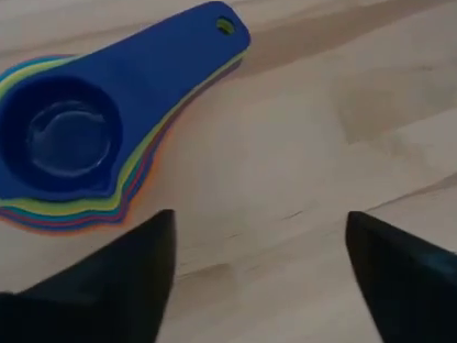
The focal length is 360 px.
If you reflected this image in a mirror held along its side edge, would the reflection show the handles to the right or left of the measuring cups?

left

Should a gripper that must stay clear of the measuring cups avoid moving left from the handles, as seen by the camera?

yes

